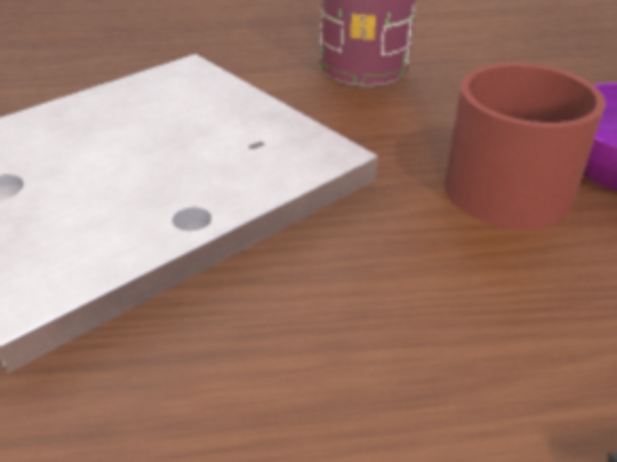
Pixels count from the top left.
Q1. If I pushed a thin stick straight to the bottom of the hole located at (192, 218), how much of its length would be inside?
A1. ~0.7 cm

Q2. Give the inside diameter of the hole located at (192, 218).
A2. ~2.0 cm

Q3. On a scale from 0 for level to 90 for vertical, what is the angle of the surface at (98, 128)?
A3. ~0 deg

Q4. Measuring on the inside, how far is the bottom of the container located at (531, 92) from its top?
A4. ~5.5 cm

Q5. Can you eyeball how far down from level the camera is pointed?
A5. ~39 deg

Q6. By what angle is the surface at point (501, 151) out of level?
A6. ~90 deg

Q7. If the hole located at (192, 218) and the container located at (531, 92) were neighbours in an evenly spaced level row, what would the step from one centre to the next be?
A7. ~17.8 cm

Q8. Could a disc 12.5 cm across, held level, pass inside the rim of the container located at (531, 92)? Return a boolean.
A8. False

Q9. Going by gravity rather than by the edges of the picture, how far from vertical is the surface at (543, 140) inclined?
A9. ~0 deg

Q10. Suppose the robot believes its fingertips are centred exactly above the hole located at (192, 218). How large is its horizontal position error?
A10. ~20.8 cm

